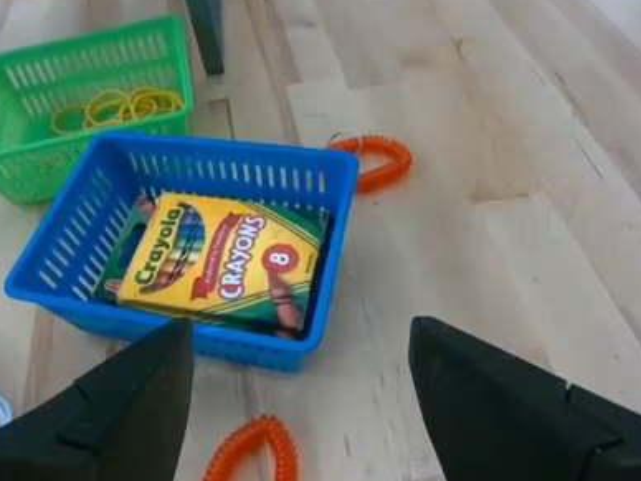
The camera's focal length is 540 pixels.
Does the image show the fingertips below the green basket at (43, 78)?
Yes.

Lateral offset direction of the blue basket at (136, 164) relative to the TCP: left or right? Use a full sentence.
Horizontally, the blue basket at (136, 164) is offset from the gripper to the left.

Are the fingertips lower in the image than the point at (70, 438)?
No.

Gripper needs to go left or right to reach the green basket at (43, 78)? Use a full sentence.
To center on the green basket at (43, 78), the arm must translate left.

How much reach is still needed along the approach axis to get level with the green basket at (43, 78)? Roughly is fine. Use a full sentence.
In the pointing direction, the distance still to close between the jaws and the green basket at (43, 78) is 31 cm.

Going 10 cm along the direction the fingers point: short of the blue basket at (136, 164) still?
Yes

